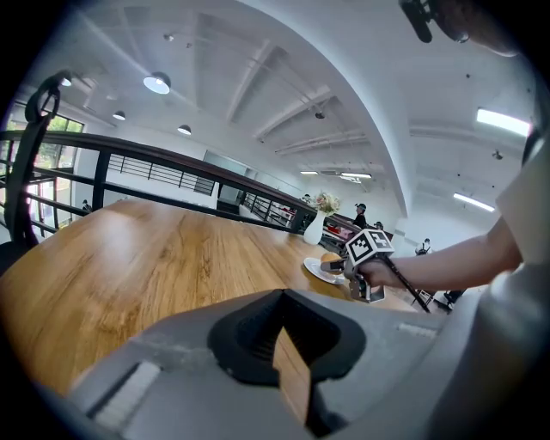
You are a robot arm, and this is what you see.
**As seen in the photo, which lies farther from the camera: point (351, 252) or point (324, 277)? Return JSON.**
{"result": "point (324, 277)"}

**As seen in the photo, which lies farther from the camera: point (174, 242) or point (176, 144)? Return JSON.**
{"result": "point (176, 144)"}

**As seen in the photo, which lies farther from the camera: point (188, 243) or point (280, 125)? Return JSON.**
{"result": "point (280, 125)"}

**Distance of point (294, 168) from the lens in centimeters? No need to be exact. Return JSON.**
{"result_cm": 555}

